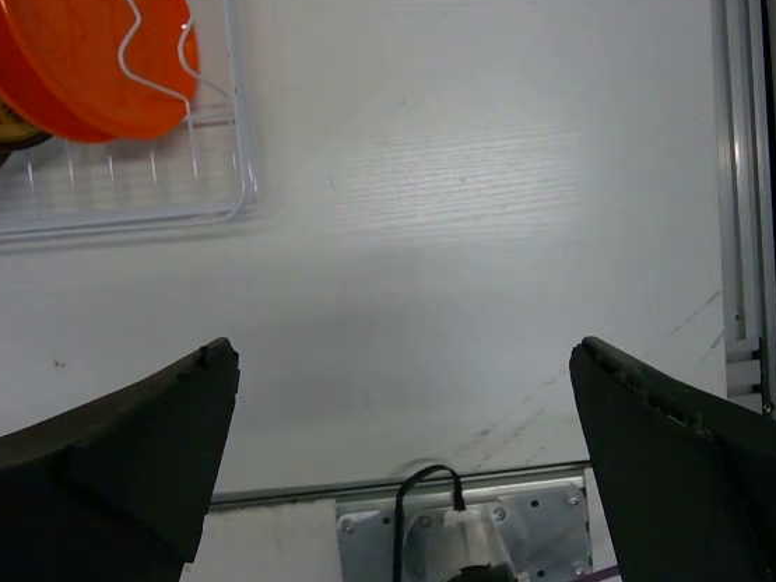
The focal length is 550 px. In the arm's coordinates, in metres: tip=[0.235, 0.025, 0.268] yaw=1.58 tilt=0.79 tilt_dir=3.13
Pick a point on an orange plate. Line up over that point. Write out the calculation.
Orange plate: pixel (74, 28)
Going straight down, the gripper lands at: (400, 274)
Gap right in the picture ≈ -0.185 m
Gap up in the picture ≈ 0.152 m
Picture right, in the arm's axes = (cos(yaw), sin(yaw)) = (cos(1.58), sin(1.58)) = (-0.009, 1.000)
Picture up, in the arm's axes = (-sin(yaw), cos(yaw)) = (-1.000, -0.009)
Move = gap right * picture right + gap up * picture up = -0.185 * (-0.009, 1.000) + 0.152 * (-1.000, -0.009) = (-0.150, -0.186) m
Goal = tip + move = (0.235, 0.025) + (-0.150, -0.186) = (0.085, -0.161) m
Length of the move = sqrt((-0.150)^2 + (-0.186)^2) = 0.239 m
Lined up before moving (within 0.02 m)? 0.239 >= 0.02, so no
